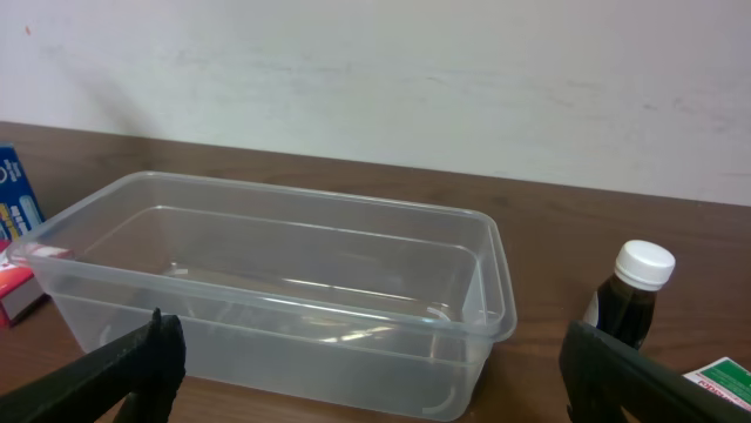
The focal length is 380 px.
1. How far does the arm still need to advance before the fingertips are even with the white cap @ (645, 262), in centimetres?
13.3 centimetres
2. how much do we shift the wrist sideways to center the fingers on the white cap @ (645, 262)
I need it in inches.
Right 6.8 inches
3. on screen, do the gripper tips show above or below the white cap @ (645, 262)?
Below
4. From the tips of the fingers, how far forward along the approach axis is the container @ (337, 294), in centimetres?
21.8 centimetres
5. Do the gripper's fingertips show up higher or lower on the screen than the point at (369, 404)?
Higher
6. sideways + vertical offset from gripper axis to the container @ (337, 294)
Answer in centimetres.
Left 3.4 centimetres, down 14.8 centimetres
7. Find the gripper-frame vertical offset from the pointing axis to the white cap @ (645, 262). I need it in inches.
Down 2.3 inches
